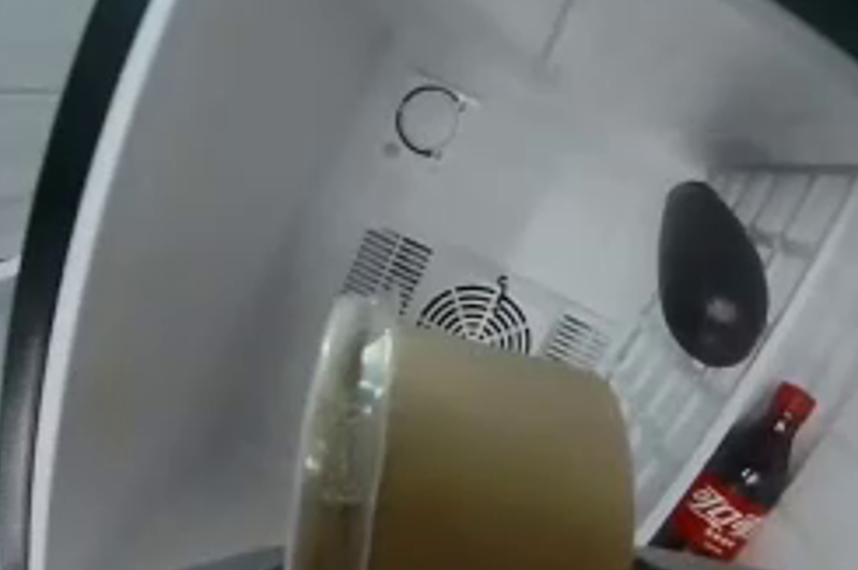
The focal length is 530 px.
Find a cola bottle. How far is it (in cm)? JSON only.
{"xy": [744, 477], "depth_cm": 32.9}
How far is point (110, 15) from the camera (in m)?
0.136
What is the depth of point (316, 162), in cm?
31.9
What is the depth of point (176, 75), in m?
0.153
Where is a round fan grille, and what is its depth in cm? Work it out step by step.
Pixel: (464, 309)
Edges: (433, 300), (525, 321)
Apparent span = sqrt((525 - 433)^2 + (321 - 300)^2) = 94 px
Actual span: about 6.4 cm
Depth = focal length * actual span / apparent span = 530 * 6.4 / 94 = 36.1 cm
